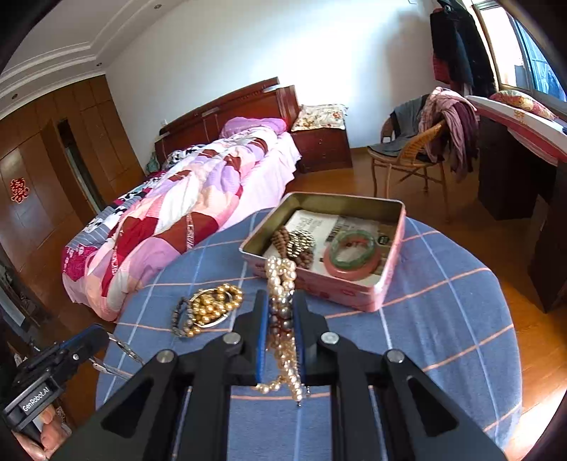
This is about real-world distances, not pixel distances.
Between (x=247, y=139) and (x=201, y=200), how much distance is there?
89.9 centimetres

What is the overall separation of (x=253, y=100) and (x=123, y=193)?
2.387m

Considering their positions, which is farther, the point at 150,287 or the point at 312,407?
the point at 150,287

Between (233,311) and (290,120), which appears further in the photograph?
(290,120)

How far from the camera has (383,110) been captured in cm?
181.4

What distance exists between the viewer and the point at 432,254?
9.11 inches

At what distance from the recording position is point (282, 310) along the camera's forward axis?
0.113 meters

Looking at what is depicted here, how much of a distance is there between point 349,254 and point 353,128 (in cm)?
229.0

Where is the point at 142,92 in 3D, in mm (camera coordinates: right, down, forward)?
(-1969, -2195, 2150)

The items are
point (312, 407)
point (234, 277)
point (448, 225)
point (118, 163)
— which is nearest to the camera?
point (312, 407)

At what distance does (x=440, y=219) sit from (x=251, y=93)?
83.72 inches

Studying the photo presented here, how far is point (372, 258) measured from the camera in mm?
252

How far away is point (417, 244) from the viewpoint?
0.254m

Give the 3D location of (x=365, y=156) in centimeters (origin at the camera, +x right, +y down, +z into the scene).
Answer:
(97.3, -93.7, 210.4)

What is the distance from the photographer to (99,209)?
2.387 meters

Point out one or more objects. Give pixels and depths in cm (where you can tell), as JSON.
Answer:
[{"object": "cream pearl necklace", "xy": [282, 284]}, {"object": "open pink rectangular tin", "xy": [348, 290], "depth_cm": 21.1}, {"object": "green-and-pink bangle", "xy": [354, 255]}]

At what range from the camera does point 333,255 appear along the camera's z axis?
0.923 ft

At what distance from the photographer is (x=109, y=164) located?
2.413 m
